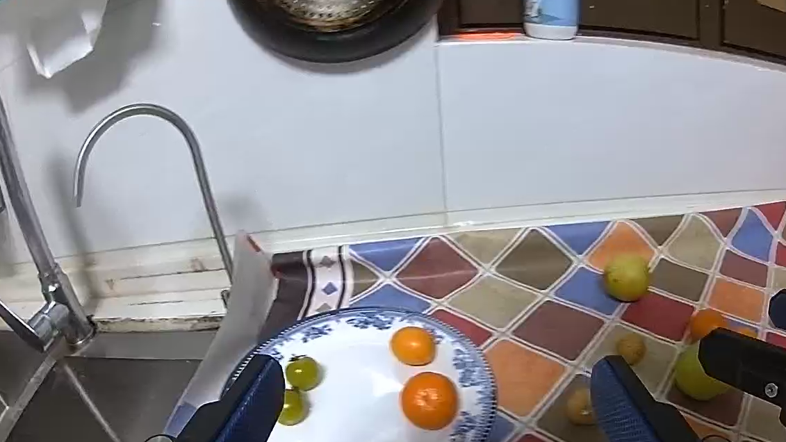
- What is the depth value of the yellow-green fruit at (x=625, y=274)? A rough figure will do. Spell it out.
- thirty-eight centimetres
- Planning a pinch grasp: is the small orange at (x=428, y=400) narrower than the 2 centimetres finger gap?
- no
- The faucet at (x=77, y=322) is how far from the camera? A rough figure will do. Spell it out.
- thirty-nine centimetres
